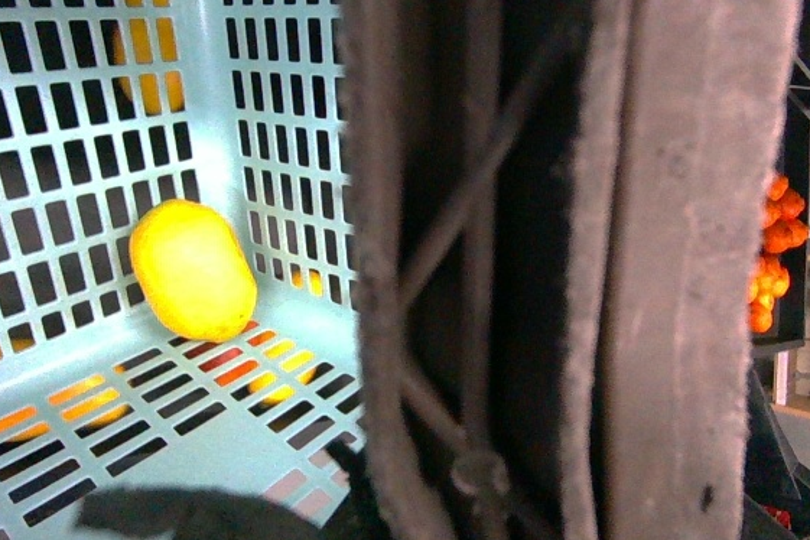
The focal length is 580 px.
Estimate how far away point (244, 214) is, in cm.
33.6
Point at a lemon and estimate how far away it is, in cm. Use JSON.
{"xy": [195, 270], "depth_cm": 29.7}
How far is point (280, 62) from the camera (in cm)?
28.7
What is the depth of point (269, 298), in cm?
34.4
